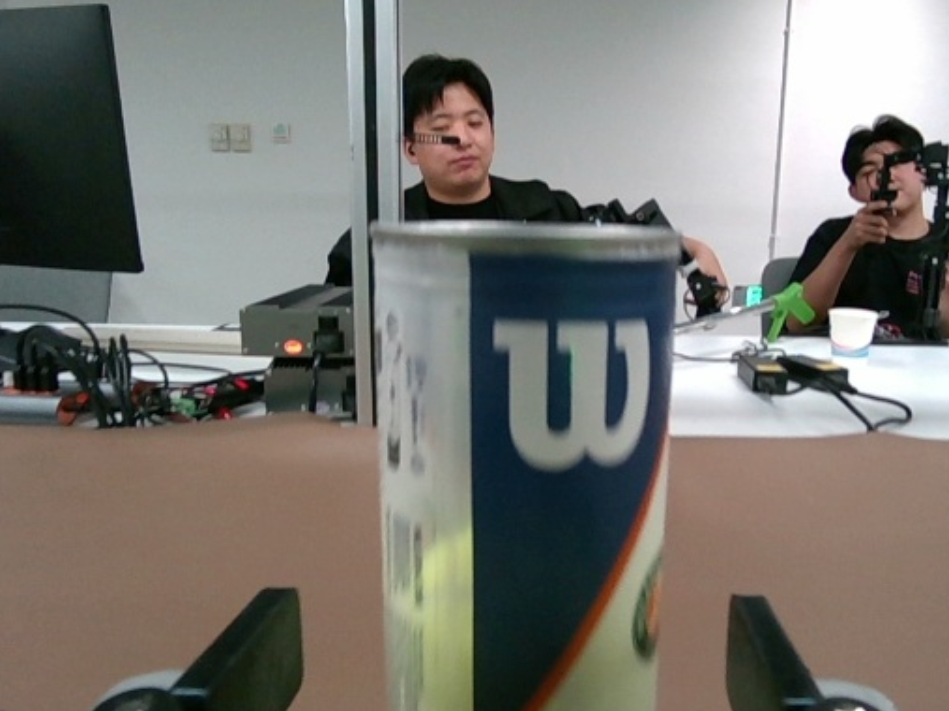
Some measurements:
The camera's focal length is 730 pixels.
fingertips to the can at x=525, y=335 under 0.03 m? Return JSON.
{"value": false}
